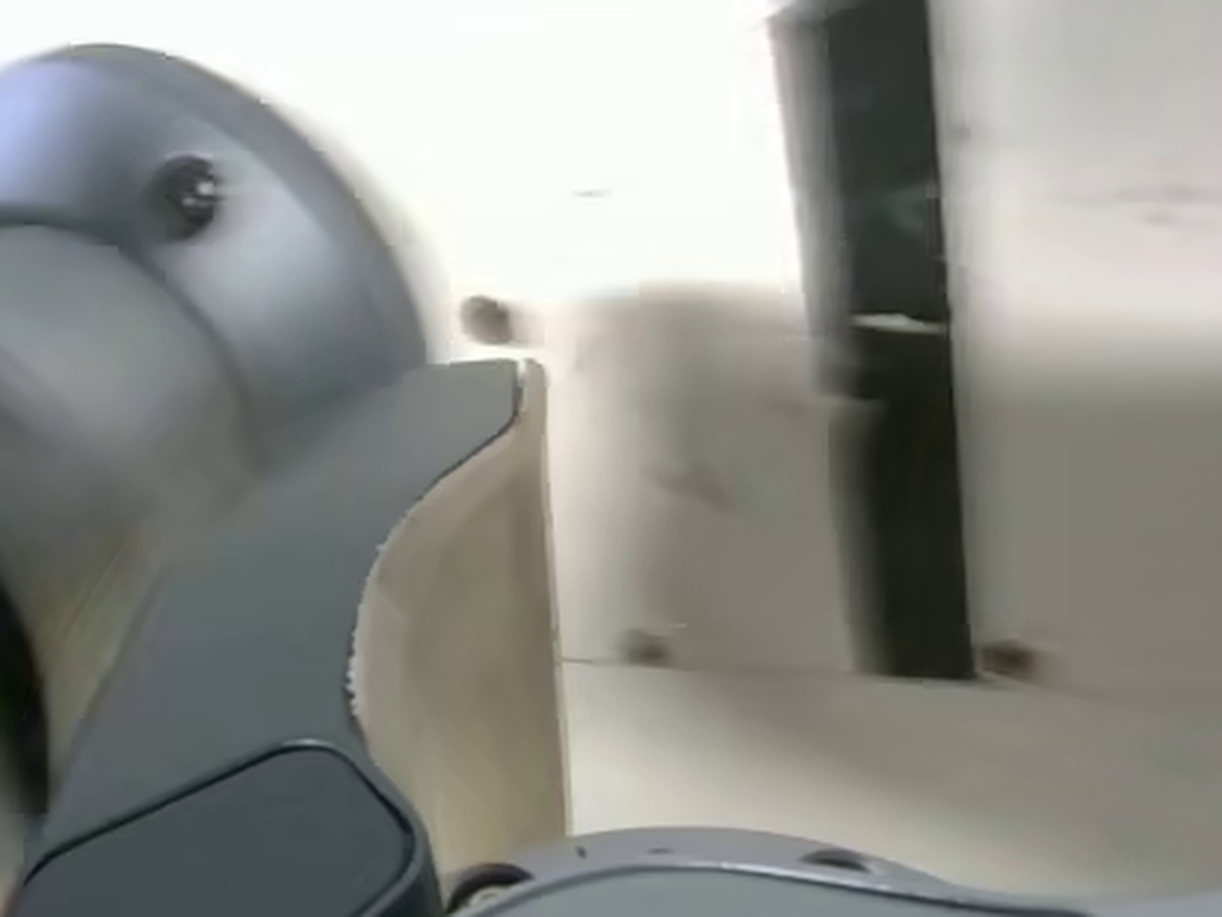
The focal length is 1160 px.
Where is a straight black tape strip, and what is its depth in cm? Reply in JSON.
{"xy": [871, 161], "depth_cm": 15.6}
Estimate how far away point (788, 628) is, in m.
0.20
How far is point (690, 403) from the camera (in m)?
0.19
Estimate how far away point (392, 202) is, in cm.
18.4
